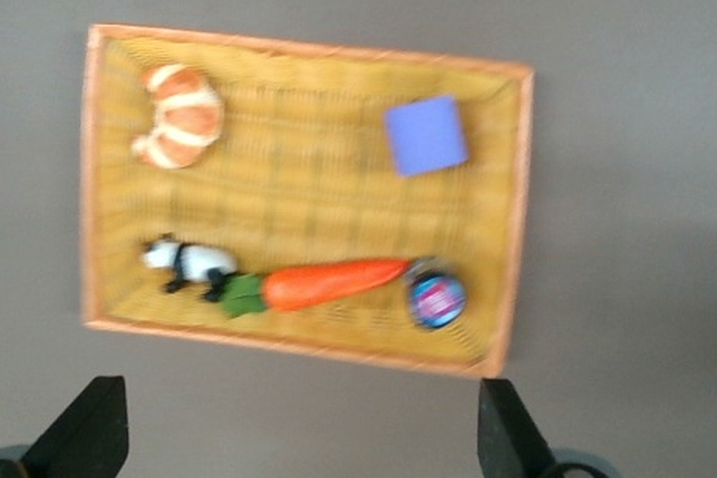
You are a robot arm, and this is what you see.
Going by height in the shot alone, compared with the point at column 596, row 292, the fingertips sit lower.
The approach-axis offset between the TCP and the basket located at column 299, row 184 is 17.3 in.
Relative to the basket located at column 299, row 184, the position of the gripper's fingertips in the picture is lower.
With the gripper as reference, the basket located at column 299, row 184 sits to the left.
